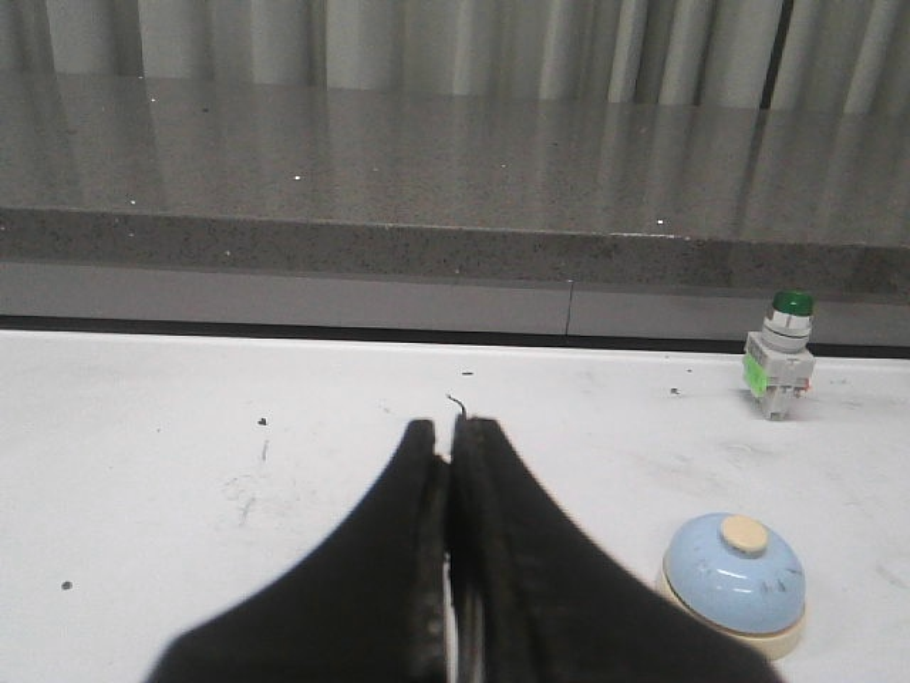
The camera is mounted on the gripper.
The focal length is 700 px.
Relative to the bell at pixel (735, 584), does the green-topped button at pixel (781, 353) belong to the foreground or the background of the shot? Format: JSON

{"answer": "the background"}

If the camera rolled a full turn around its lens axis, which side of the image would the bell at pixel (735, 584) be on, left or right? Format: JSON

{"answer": "right"}

